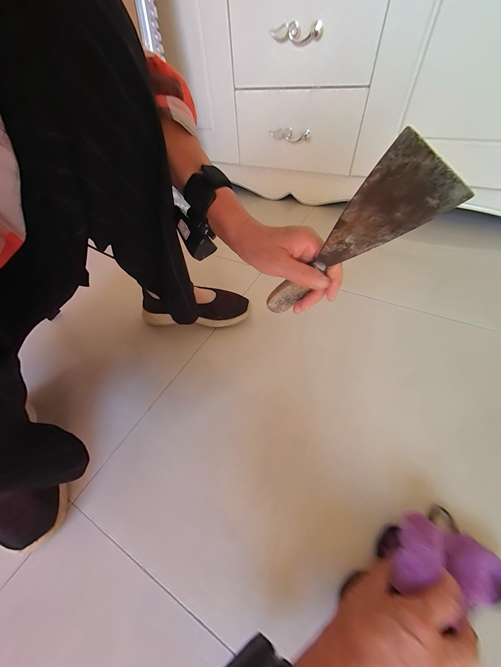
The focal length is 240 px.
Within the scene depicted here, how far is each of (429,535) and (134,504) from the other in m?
0.360

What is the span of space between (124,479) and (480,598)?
437 mm

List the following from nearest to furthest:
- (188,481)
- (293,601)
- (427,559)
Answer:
(427,559), (293,601), (188,481)

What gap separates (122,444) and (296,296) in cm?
35.5

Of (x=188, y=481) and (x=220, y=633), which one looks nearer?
(x=220, y=633)

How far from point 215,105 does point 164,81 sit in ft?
2.587

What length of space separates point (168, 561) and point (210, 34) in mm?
1191

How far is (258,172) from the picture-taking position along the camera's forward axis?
3.057ft

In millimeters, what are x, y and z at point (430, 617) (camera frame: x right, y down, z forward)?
(153, 243, 204)

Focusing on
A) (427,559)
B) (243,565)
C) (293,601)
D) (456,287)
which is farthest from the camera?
(456,287)

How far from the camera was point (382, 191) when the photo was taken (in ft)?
0.578

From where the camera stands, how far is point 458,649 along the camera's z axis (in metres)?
0.202

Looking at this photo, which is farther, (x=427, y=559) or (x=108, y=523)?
(x=108, y=523)

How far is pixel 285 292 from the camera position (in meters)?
0.279

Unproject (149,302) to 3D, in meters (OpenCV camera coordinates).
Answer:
(-0.211, -0.065, 0.498)

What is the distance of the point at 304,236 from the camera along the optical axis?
0.778 feet

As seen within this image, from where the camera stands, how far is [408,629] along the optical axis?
199 mm

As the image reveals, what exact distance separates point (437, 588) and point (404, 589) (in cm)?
2.8

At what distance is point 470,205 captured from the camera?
707 millimetres

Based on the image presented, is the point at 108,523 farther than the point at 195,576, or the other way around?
the point at 108,523

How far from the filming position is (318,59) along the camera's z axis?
0.601 m

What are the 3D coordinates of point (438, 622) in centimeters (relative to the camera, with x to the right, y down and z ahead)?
(16.1, 24.8, 20.5)

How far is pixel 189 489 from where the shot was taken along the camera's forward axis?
14.01 inches
